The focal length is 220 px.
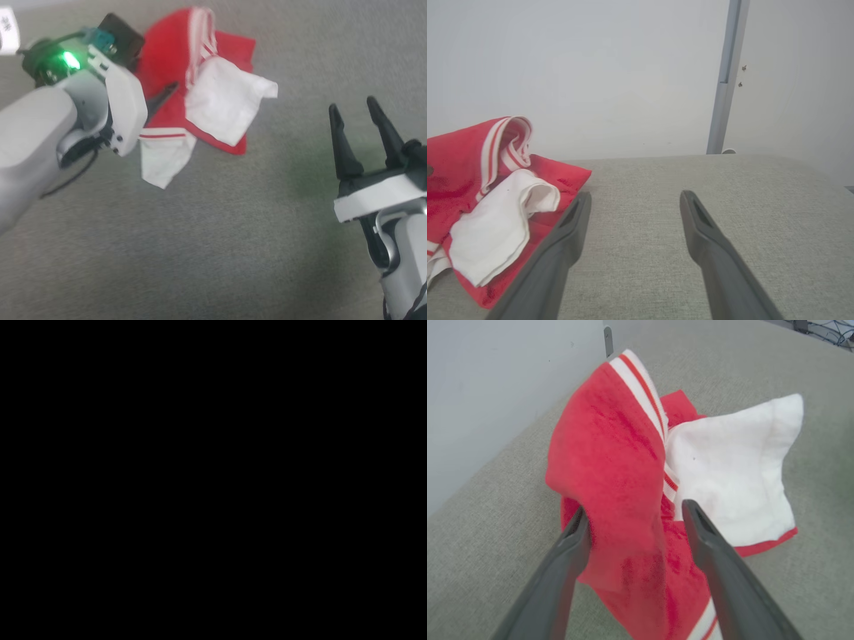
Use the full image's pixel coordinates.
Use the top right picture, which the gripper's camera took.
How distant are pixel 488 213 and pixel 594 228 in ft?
0.349

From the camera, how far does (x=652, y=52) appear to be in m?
0.477

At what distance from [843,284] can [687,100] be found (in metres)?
0.432

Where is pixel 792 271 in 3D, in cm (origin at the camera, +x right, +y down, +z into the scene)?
(14.0, 10.3, 20.4)

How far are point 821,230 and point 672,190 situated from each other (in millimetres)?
172

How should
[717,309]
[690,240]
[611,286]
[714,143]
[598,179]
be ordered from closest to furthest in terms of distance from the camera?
[717,309] < [690,240] < [611,286] < [598,179] < [714,143]

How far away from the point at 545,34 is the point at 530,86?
4.60 inches

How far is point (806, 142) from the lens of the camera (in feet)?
2.212

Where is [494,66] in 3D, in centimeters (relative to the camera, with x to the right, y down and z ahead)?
(-31.7, -20.3, 45.5)

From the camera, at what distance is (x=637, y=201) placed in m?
0.282

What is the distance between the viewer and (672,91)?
521mm

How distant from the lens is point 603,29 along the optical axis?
1.460 ft

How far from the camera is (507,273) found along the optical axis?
177mm

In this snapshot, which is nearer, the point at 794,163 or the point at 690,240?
the point at 690,240

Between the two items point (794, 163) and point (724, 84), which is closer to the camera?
point (794, 163)

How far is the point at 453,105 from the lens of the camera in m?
0.486

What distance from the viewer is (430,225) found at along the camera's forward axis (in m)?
0.197

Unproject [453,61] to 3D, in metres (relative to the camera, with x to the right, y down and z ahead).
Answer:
(-0.401, -0.212, 0.441)

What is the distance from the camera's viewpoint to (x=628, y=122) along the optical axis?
0.548 metres

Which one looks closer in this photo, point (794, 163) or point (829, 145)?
point (794, 163)

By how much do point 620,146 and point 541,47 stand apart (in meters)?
0.285

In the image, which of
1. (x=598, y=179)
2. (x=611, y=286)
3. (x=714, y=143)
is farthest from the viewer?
(x=714, y=143)

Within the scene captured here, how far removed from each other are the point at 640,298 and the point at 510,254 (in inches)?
4.44
